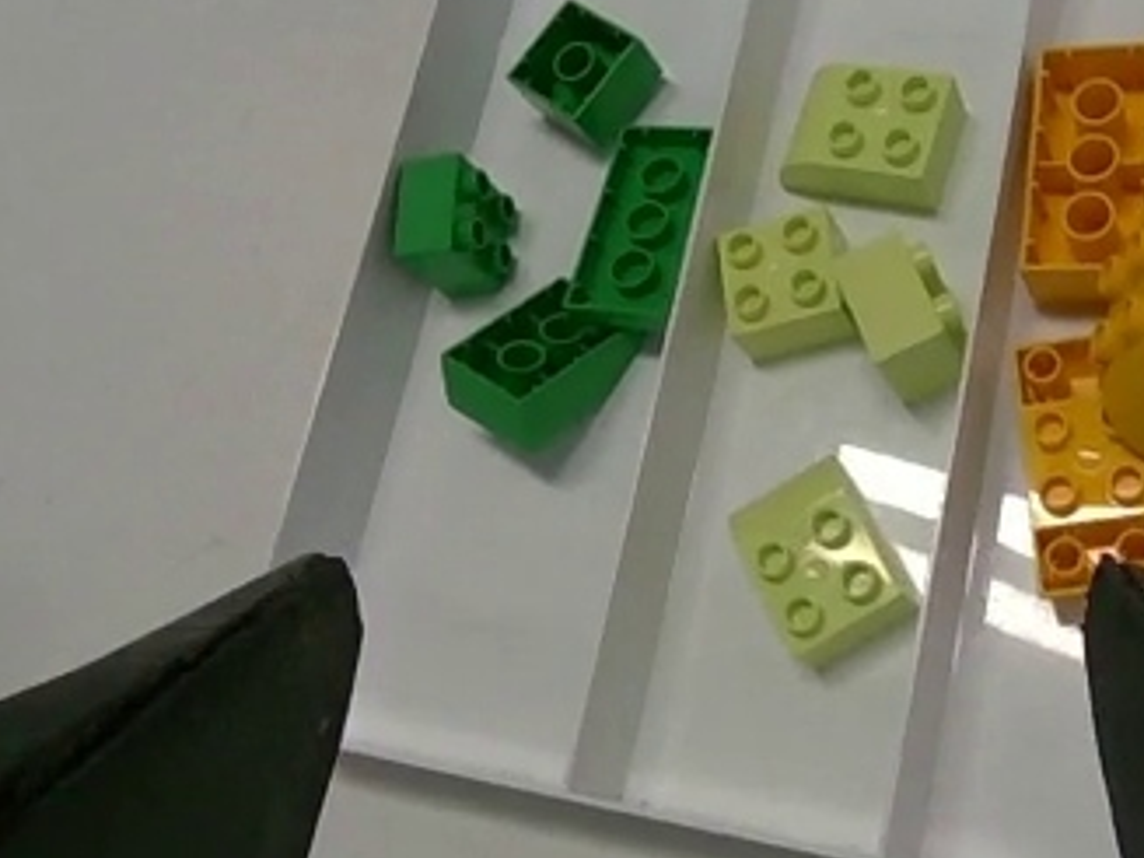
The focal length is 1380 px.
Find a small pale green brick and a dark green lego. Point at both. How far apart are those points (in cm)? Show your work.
Small pale green brick: at (883, 124), depth ≈ 37.2 cm
Dark green lego: at (585, 71), depth ≈ 40.8 cm
Gap in the image plane ≈ 8.9 cm
Depth gap = 40.8 − 37.2 = 3.6 cm
Distance = √(gap in the image plane² + depth gap²) = √(8.9² + 3.6²) = 9.6 cm
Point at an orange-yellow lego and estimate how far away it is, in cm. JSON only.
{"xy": [1100, 96], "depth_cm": 35.4}
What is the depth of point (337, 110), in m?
0.469
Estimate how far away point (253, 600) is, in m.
0.126
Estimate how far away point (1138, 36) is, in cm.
37.7
